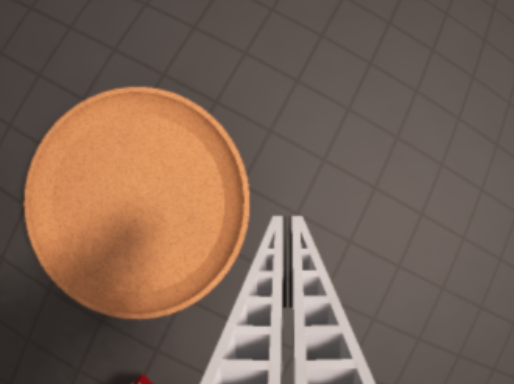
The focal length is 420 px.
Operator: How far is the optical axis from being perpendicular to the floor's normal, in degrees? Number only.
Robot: 82
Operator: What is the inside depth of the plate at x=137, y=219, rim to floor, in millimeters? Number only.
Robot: 14
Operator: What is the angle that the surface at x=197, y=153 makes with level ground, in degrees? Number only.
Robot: 1
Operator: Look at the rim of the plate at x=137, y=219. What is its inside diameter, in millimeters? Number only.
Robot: 153
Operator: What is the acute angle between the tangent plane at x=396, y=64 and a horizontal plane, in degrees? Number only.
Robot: 0
